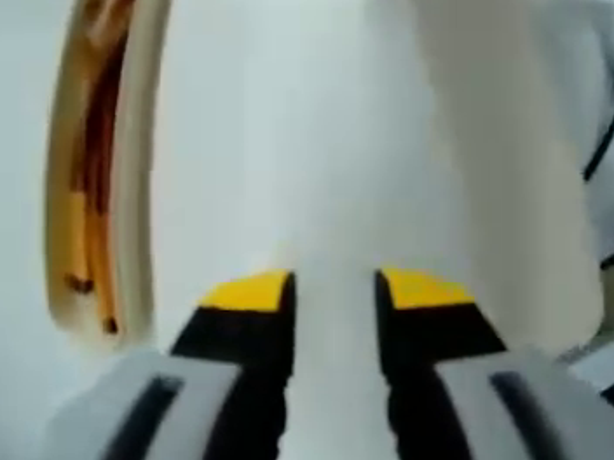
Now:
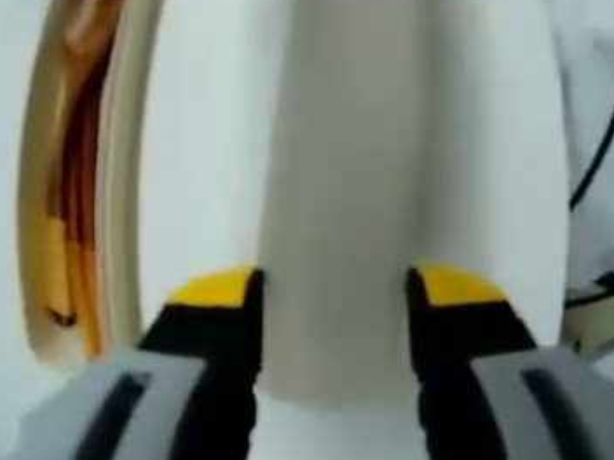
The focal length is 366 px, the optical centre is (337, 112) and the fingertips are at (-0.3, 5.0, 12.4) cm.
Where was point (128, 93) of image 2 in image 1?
[140, 85]
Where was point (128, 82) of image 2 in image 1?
[140, 76]
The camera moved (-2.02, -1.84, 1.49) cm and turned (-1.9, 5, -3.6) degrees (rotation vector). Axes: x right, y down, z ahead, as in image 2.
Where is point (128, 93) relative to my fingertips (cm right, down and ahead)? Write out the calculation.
Match in image 1: (140, 85)
Lens distortion: too large to triangulate
Depth by eye ~ 13.0 cm
Right of the camera ~ -8.4 cm
Down from the camera ~ -0.8 cm
Offset = (right, down, depth) - fingertips = (-8.4, -0.8, 13.0) - (-0.3, 5.0, 12.4) = (-8.1, -5.8, 0.6) cm
Between the fingers? no
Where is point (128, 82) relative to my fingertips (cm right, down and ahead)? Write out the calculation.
Match in image 1: (140, 76)
Lens distortion: too large to triangulate
Depth by eye ~ 13.0 cm
Right of the camera ~ -8.5 cm
Down from the camera ~ -1.2 cm
Offset = (right, down, depth) - fingertips = (-8.5, -1.2, 13.0) - (-0.3, 5.0, 12.4) = (-8.2, -6.2, 0.6) cm
Between the fingers? no
